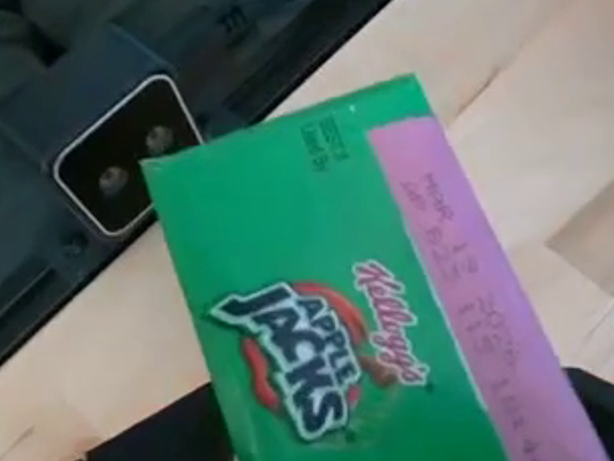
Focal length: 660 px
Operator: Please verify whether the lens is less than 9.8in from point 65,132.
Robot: yep
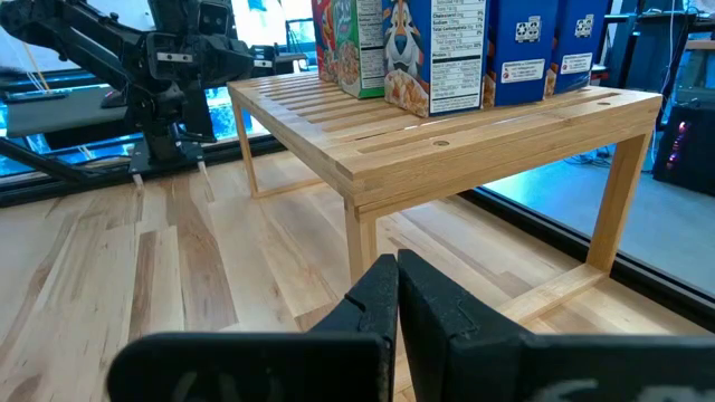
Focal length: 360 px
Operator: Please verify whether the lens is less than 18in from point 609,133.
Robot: yep
